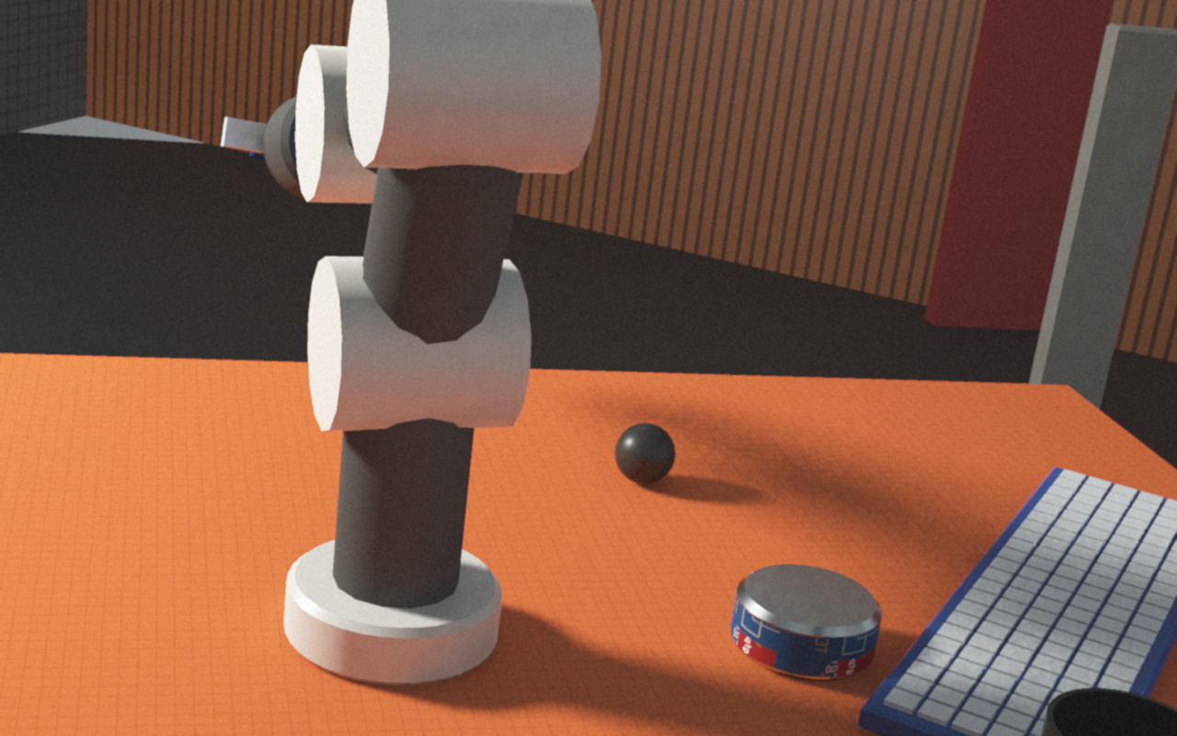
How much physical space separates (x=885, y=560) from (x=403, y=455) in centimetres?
38.8

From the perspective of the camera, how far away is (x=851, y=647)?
976 millimetres

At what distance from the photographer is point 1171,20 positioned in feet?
13.35

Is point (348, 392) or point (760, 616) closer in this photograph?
point (348, 392)

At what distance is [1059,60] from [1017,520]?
124.46 inches

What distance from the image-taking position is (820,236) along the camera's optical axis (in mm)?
4546

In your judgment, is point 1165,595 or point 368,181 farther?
point 1165,595

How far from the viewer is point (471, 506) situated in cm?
114.8

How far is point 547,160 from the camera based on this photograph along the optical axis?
812 millimetres

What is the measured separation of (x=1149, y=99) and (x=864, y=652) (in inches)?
58.05

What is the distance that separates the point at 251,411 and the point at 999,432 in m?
0.59

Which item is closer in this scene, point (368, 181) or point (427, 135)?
point (427, 135)

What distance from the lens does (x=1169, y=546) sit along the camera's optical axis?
118.5 centimetres

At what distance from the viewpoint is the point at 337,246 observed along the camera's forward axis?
4375mm

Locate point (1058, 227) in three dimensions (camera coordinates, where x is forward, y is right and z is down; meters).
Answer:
(4.294, 1.167, -0.348)

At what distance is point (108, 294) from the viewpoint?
3.83 metres

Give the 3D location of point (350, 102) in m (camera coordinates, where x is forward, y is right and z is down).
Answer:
(0.835, -0.115, -0.128)

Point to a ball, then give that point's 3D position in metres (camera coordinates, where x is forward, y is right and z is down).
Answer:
[645, 453], at (1.191, 0.039, 0.059)
